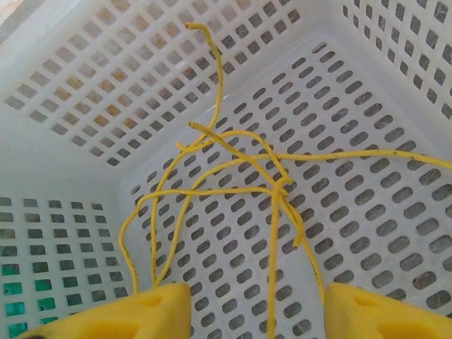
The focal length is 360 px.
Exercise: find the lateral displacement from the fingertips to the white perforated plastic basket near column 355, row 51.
6 cm to the right
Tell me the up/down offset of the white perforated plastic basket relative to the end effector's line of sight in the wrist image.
4 cm up
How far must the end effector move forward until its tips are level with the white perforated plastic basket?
15 cm
